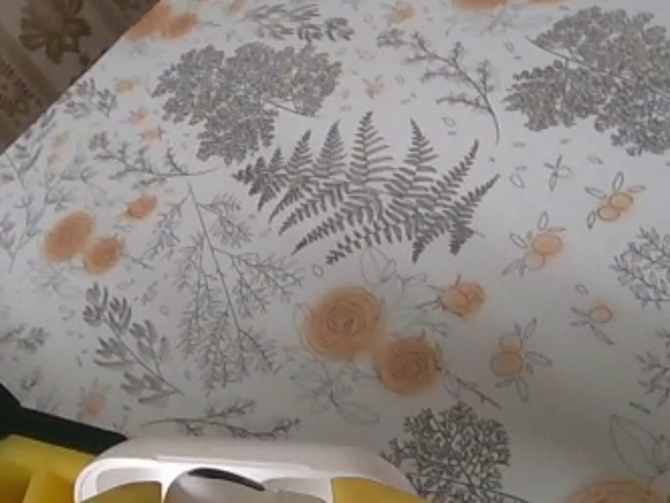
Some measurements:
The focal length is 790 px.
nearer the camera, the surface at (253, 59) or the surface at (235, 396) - The surface at (235, 396)
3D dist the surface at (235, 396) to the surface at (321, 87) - 21.0 centimeters
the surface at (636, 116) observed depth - 39.2 centimeters
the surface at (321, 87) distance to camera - 49.2 centimeters
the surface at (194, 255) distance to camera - 44.5 centimeters
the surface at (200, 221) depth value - 46.1 centimeters
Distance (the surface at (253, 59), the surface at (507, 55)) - 17.8 centimeters
